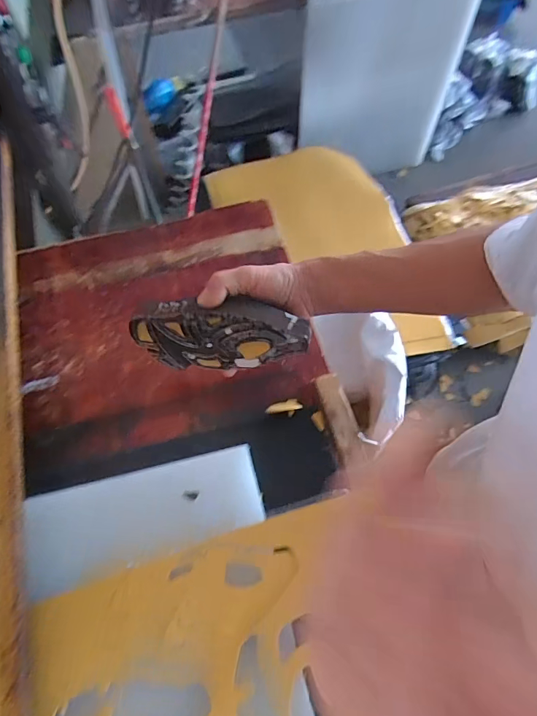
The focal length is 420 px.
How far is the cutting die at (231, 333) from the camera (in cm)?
47.6
